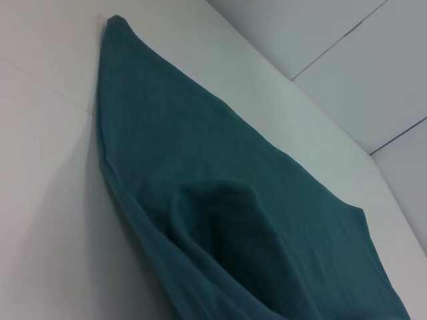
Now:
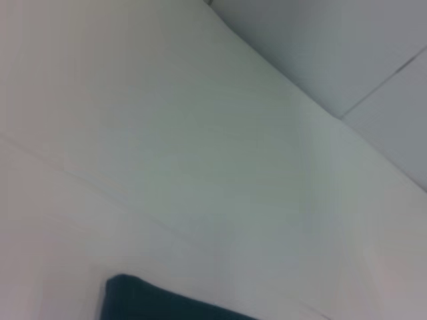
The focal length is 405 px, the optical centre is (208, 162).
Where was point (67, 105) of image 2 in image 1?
[43, 28]
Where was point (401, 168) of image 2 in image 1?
[344, 129]
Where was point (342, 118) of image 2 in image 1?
[293, 79]
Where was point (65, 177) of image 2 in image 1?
[49, 92]
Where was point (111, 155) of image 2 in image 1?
[89, 80]
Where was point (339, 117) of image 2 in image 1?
[290, 78]
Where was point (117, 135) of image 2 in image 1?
[93, 62]
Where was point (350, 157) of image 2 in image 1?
[301, 114]
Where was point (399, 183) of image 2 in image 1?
[342, 141]
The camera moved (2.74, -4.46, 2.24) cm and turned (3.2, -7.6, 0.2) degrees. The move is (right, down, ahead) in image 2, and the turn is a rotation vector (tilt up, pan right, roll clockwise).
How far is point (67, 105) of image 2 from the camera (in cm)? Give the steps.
In image 1: (43, 28)
Lens distortion: small
Without the rotation = (43, 28) rotated by (-3.2, 7.6, -0.2) degrees = (104, 58)
Disparity in y = 58 - 105 = -47 px
Pixels from centre = 58 - 162 = -104 px
Depth = (focal length * move down - pixels from centre * move ahead) / disparity = (405 * (-4.46) - (-104) * 2.24) / (-47) = (-1806.3 - (-232.96)) / (-47) = -1573.34 / (-47) = 33.5 cm
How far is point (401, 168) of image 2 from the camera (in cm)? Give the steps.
In image 1: (344, 129)
Lens distortion: small
Without the rotation = (344, 129) rotated by (-3.2, 7.6, -0.2) degrees = (406, 150)
Disparity in y = 150 - 168 = -18 px
Pixels from centre = 150 - 162 = -12 px
Depth = (focal length * move down - pixels from centre * move ahead) / disparity = (405 * (-4.46) - (-12) * 2.24) / (-18) = (-1806.3 - (-26.88)) / (-18) = -1779.42 / (-18) = 98.9 cm
